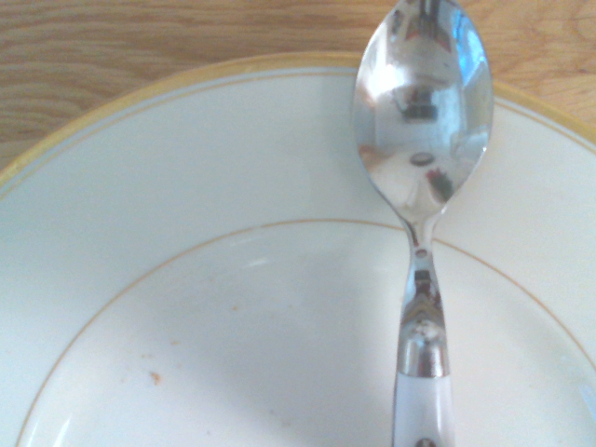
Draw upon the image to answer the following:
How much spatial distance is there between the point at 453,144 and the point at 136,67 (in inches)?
3.85

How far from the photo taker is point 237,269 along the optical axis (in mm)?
168

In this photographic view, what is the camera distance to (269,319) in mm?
165

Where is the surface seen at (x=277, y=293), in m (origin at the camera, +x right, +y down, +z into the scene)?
(-0.006, 0.022, 0.166)

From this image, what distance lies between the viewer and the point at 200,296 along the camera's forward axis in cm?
16.6

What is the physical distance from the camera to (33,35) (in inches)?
6.88

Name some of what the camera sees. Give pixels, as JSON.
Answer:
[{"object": "spoon bowl", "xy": [421, 112]}]

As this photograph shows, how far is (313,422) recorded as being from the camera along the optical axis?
0.165 meters

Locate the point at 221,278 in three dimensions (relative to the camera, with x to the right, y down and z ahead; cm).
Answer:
(-2.3, 1.8, 16.7)

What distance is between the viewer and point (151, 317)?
16.6 cm

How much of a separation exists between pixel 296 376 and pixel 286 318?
17 millimetres

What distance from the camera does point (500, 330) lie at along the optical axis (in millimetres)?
162

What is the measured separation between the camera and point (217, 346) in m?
0.165

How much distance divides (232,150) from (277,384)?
69 mm

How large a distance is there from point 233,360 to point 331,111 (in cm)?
7.7
